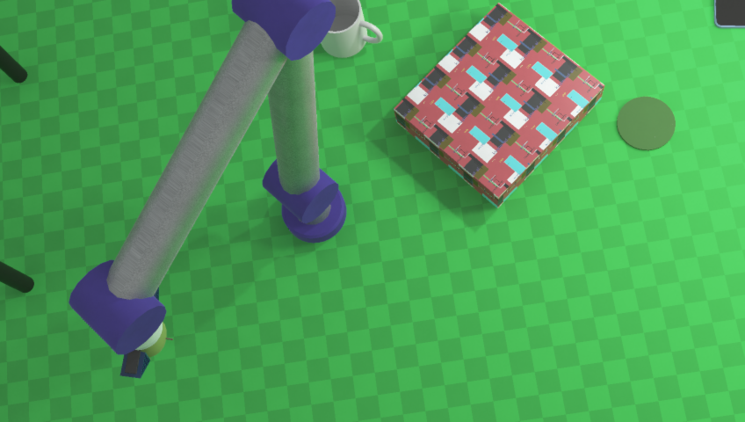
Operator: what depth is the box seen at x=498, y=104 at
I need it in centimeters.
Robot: around 162cm
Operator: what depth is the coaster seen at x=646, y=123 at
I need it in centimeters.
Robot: around 164cm
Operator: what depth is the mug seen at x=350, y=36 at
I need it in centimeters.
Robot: around 167cm
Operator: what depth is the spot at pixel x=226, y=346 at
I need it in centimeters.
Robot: around 161cm
